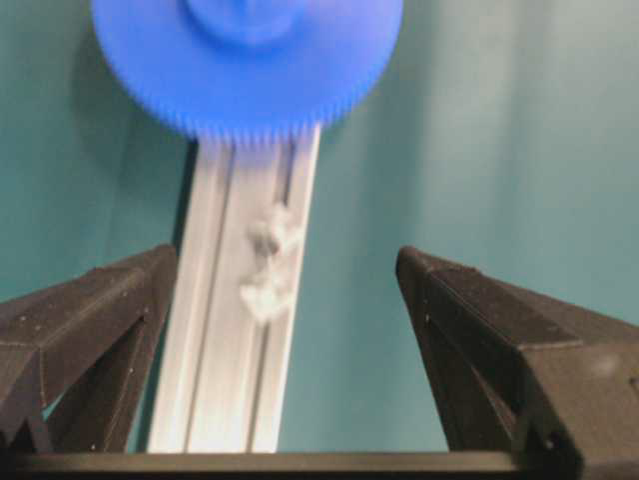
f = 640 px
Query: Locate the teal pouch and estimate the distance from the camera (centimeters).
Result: I can't answer that: there isn't a teal pouch in the photo.
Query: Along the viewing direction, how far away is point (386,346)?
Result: Roughly 34.8 centimetres.
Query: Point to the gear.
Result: (245,60)
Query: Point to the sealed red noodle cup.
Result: This photo doesn't show any sealed red noodle cup.
